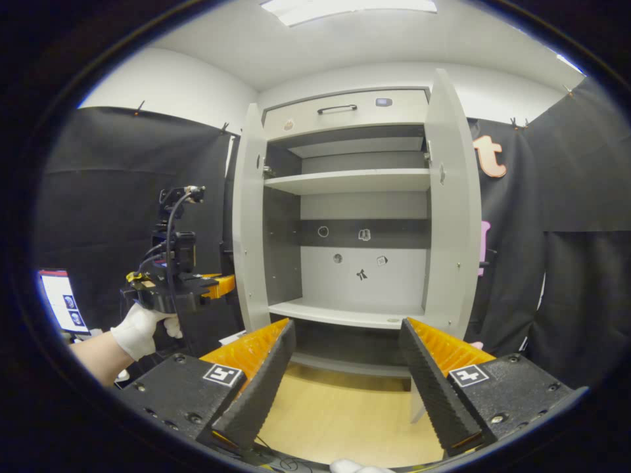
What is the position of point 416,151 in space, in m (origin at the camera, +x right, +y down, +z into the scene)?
(0.373, -0.376, 0.678)

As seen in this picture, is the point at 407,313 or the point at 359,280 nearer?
the point at 407,313

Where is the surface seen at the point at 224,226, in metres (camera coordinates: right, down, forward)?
(-0.536, -0.069, 1.155)

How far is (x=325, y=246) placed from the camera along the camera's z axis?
898 millimetres

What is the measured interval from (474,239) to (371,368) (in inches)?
25.01

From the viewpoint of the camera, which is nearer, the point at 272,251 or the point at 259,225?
the point at 259,225

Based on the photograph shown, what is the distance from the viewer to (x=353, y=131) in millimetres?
527

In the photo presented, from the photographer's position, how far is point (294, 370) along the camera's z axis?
69.2 cm

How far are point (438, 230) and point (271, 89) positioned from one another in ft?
6.772

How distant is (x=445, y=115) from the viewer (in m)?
0.226

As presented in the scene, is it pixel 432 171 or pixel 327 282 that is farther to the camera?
pixel 327 282

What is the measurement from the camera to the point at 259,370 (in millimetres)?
83

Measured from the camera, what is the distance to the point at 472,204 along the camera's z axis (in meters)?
0.192

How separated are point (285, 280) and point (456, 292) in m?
0.650

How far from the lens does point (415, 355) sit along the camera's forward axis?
96mm

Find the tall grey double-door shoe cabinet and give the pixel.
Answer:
[350, 217]

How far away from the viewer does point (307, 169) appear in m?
0.863

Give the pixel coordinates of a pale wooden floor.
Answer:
(344, 421)

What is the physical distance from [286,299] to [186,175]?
0.883m
